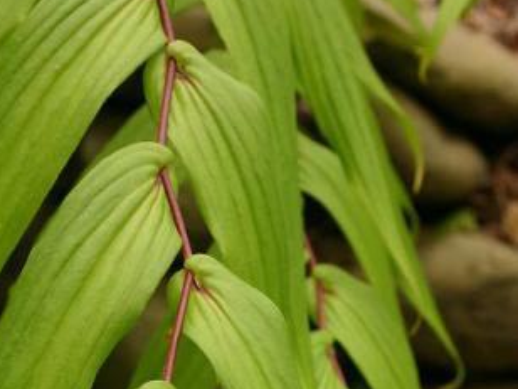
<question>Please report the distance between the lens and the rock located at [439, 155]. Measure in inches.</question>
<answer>Somewhere near 32.6 in.</answer>
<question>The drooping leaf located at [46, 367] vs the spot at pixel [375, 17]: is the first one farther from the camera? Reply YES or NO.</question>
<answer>NO</answer>
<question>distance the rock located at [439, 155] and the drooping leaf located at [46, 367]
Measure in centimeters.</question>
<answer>Just about 44.3 cm.</answer>
